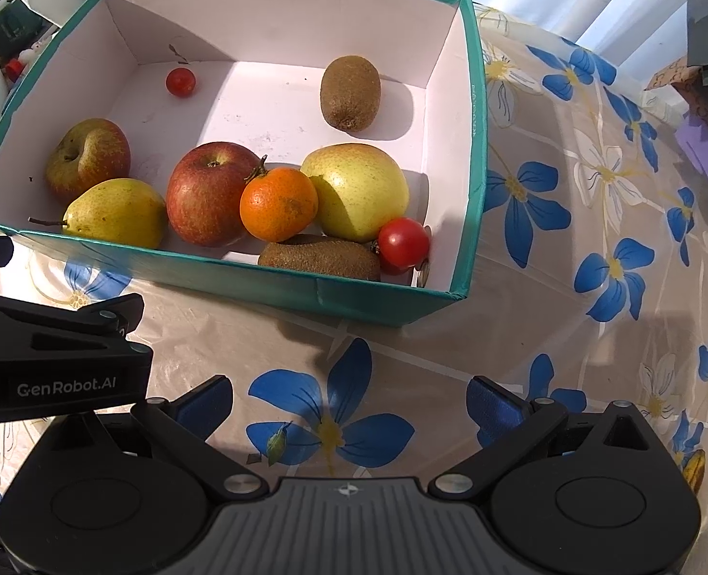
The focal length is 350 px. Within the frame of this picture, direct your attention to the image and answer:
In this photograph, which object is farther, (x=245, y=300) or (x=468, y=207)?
(x=245, y=300)

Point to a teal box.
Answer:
(359, 301)

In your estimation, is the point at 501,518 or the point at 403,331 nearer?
the point at 501,518

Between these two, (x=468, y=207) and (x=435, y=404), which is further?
(x=435, y=404)

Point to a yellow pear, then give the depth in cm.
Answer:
(116,214), 16.8 cm

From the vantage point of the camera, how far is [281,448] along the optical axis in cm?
20.8

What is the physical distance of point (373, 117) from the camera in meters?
0.233

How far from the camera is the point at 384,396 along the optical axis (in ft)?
0.721

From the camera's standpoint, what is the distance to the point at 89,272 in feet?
0.714

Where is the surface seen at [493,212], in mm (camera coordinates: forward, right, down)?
(251, 105, -56)

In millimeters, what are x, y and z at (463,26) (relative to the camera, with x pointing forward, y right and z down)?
(170, 68, -160)

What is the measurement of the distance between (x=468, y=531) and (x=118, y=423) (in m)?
0.079

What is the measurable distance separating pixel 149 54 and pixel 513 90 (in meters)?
0.341

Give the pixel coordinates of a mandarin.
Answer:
(279,203)

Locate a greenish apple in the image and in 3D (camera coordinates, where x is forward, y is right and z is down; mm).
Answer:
(88, 161), at (175, -172, -82)

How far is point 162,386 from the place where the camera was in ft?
0.684

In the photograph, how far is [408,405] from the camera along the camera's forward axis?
0.721 feet

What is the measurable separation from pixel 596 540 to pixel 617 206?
33.9cm

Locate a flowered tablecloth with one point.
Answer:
(585,238)

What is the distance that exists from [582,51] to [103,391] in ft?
1.631

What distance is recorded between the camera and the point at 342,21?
0.208 m

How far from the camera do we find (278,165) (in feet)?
0.793

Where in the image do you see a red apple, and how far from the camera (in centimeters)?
[212, 193], 17.6 centimeters
